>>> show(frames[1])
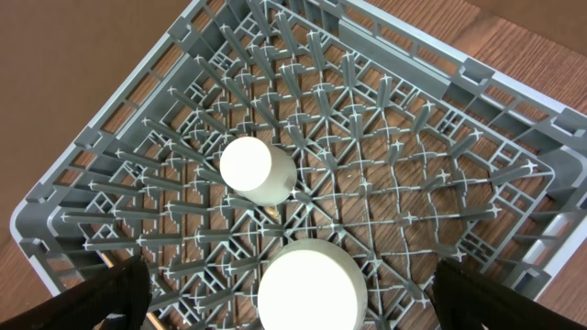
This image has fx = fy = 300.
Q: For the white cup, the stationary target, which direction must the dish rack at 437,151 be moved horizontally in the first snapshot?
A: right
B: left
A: B
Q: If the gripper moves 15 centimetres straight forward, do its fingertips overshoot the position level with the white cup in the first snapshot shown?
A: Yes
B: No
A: B
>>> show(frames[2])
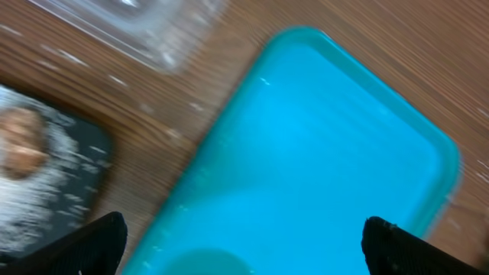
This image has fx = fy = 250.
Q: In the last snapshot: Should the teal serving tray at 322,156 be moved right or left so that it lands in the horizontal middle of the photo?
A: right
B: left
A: B
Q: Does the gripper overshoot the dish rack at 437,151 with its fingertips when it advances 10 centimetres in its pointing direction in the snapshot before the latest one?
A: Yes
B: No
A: B
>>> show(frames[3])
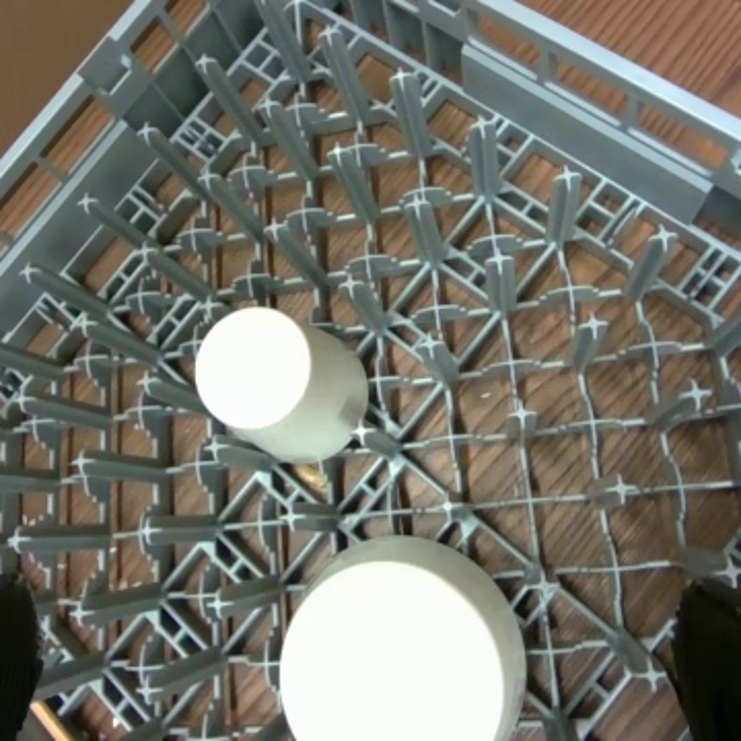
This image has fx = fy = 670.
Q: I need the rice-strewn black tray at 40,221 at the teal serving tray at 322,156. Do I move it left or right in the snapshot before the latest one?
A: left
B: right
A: B
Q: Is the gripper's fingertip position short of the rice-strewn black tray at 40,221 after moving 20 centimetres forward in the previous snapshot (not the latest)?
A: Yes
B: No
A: B
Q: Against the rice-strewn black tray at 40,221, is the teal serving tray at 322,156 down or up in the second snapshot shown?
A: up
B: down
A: A
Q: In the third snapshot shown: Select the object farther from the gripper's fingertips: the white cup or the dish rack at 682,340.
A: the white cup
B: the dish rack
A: B
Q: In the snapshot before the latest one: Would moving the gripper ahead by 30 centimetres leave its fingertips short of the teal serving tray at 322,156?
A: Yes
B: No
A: B
